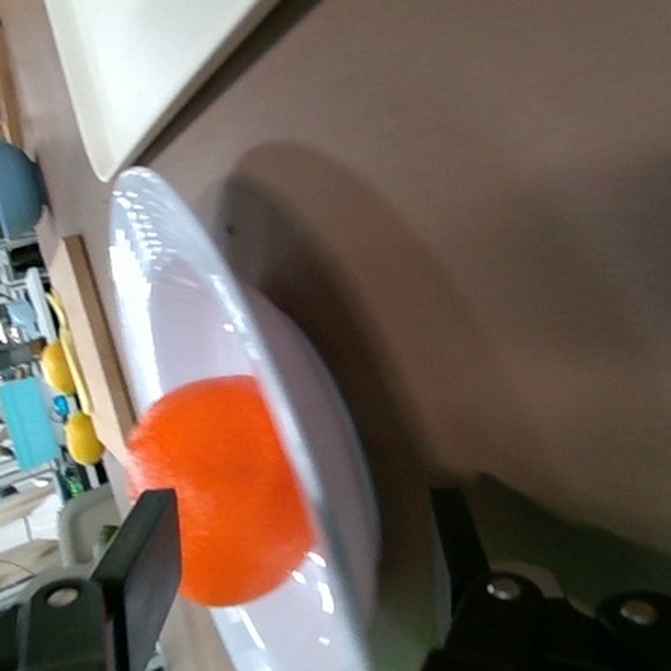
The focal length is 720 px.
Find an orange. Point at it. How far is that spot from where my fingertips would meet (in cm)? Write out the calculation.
Where the fingertips would meet: pixel (301, 519), depth ≈ 16.4 cm
Orange: pixel (205, 440), depth ≈ 20.5 cm
Ahead = object depth - fingertip depth = 20.5 - 16.4 = 4.1 cm
Right of the fingertips ≈ -3.0 cm
Down from the fingertips ≈ -0.7 cm
Distance = sqrt(ahead^2 + right^2 + down^2) = sqrt(4.1^2 + (-3.0)^2 + (-0.7)^2) = 5.1 cm
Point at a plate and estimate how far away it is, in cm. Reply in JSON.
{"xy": [189, 323], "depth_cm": 29.2}
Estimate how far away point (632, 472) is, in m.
0.120
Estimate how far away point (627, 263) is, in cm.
11.0
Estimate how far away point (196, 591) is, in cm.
20.2
